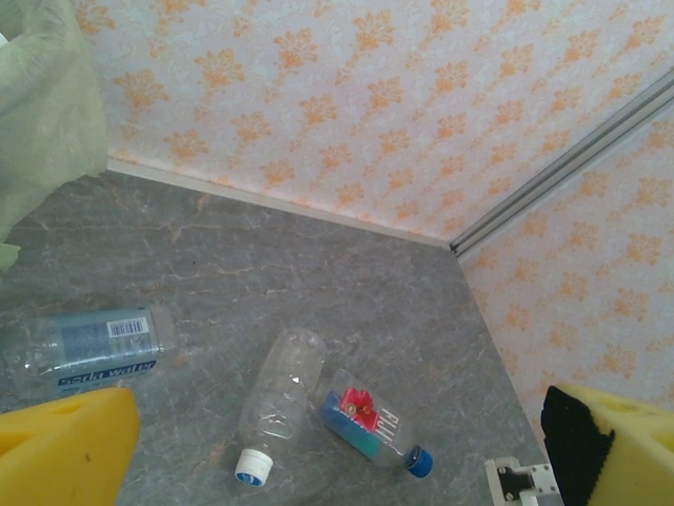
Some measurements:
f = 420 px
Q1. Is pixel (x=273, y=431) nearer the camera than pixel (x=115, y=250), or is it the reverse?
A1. pixel (x=273, y=431)

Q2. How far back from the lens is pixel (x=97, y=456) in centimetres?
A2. 8.2 cm

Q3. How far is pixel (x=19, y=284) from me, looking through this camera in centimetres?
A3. 38.8 cm

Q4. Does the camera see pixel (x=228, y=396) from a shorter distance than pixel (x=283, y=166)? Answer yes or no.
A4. yes

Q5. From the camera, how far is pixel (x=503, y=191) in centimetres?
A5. 83.3 cm

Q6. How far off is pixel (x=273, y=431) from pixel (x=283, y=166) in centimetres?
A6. 39.3 cm

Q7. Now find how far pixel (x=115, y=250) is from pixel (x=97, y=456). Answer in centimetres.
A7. 42.9 cm

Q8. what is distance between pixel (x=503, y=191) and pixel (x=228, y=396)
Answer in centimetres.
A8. 66.4 cm

